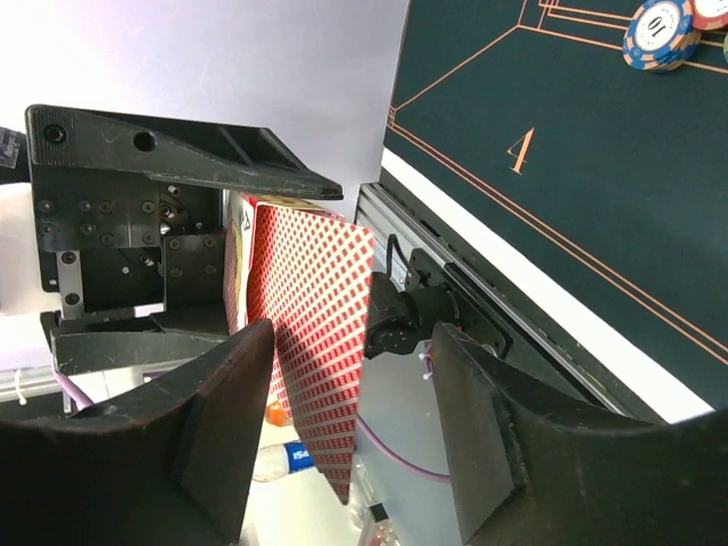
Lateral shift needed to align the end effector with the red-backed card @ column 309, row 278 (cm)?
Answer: 1.2 to the left
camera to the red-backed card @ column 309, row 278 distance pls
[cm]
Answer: 12.7
